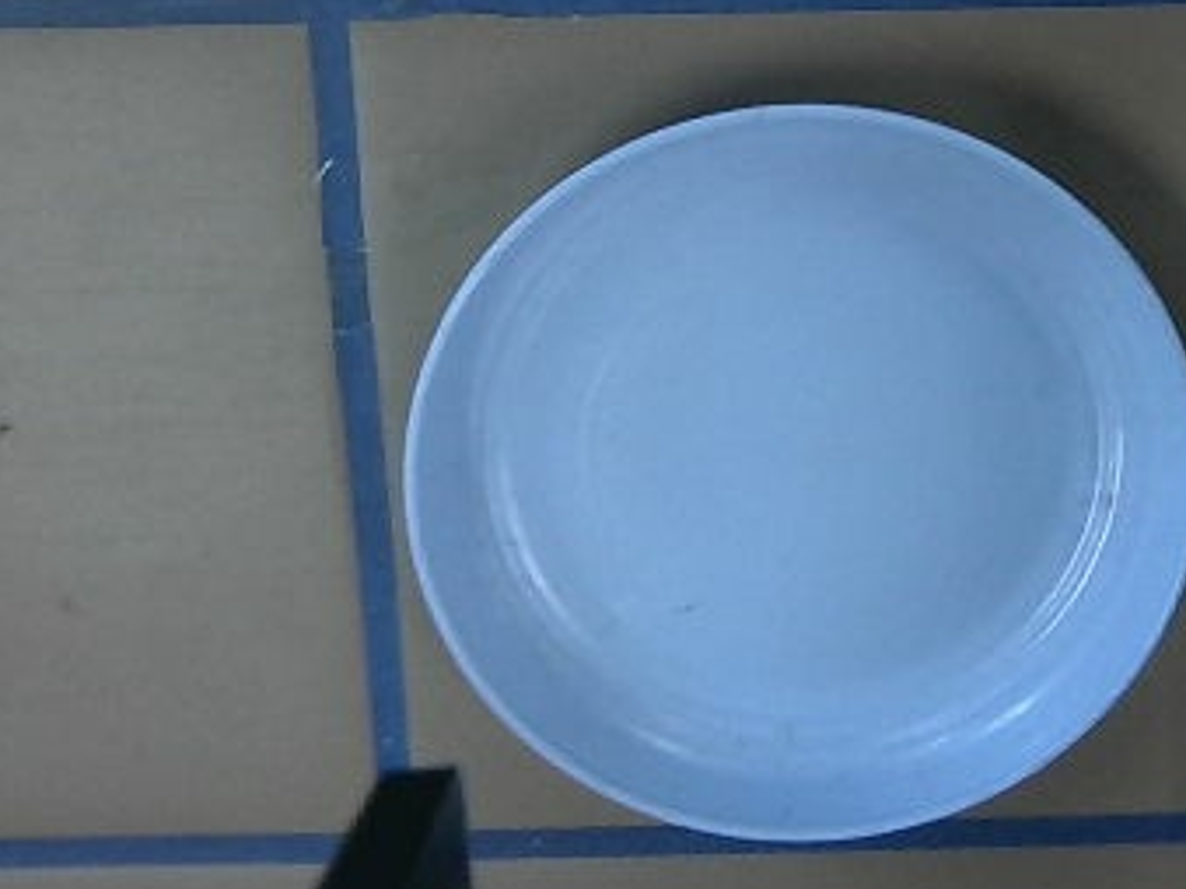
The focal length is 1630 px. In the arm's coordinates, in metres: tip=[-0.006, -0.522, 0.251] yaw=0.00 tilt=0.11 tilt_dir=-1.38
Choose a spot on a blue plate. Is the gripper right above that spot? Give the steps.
Blue plate: pixel (802, 463)
Going straight down, the gripper lands at: (859, 224)
Offset right in the image ≈ -0.016 m
Offset up in the image ≈ -0.066 m
Image right, in the arm's axes = (cos(yaw), sin(yaw)) = (cos(0.00), sin(0.00)) = (1.000, 0.000)
Image up, in the arm's axes = (-sin(yaw), cos(yaw)) = (0.000, 1.000)
Move = offset right * image right + offset up * image up = -0.016 * (1.000, 0.000) + (-0.066) * (0.000, 1.000) = (-0.016, -0.066) m
Target = tip + move = (-0.006, -0.522) + (-0.016, -0.066) = (-0.022, -0.588) m
Length of the move = sqrt((-0.016)^2 + (-0.066)^2) = 0.068 m
Lined up (within 0.02 m)? 0.068 >= 0.02, so no
